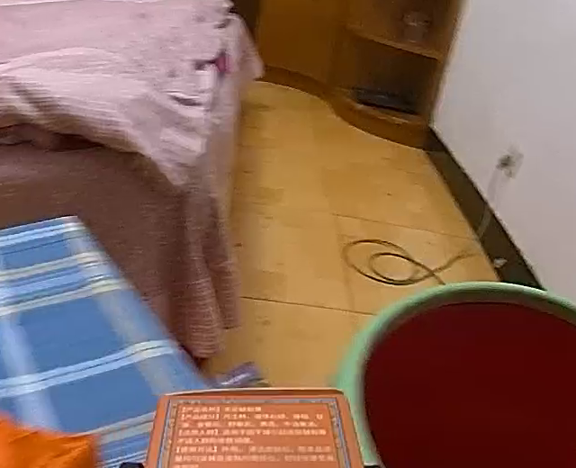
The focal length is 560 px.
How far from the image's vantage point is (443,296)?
0.341 m

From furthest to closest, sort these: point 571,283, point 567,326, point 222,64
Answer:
point 222,64, point 571,283, point 567,326

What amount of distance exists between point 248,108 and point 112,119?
6.170ft

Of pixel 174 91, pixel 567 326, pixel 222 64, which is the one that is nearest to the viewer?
pixel 567 326

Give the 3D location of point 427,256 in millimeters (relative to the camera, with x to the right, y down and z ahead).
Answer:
(414, 60, 1619)

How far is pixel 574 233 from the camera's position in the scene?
1.238m

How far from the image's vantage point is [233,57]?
158.9 centimetres

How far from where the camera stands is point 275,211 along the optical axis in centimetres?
170.7

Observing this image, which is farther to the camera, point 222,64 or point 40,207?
point 222,64

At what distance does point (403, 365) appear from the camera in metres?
0.336

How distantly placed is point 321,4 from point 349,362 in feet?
9.047

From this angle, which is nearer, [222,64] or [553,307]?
[553,307]

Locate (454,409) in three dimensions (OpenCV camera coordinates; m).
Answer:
(0.123, 0.124, 0.378)

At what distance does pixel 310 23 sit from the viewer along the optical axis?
2.789 meters

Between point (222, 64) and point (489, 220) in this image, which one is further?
point (489, 220)

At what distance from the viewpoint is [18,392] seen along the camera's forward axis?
24.9cm

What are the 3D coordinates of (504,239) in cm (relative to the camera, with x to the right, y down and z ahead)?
(65.5, -0.1, 159.5)

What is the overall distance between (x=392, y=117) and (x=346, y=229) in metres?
1.017

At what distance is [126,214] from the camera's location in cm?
76.6

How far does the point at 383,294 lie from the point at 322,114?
1472 mm

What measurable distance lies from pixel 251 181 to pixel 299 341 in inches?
31.64

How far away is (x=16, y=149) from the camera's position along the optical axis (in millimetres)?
746

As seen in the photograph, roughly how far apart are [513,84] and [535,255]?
60.6 cm
